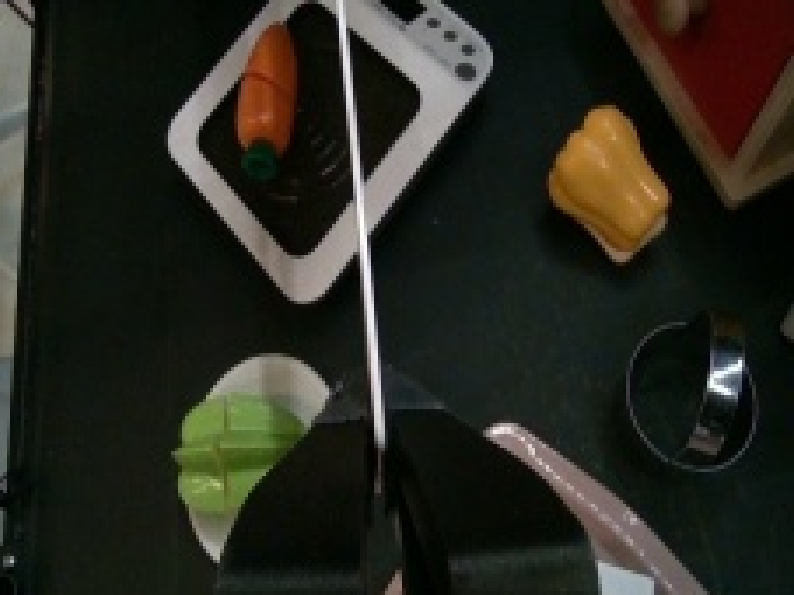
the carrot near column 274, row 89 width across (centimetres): 4.1
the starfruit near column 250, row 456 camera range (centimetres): 31.4
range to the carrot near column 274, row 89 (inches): 15.9
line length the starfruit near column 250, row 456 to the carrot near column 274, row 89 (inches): 8.2
